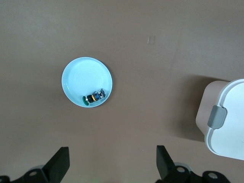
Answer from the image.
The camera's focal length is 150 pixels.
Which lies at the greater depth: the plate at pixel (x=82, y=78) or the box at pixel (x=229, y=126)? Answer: the plate
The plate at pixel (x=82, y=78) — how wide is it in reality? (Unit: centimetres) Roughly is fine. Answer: 19 centimetres
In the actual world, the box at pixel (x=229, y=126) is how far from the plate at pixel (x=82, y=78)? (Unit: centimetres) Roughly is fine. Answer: 49 centimetres
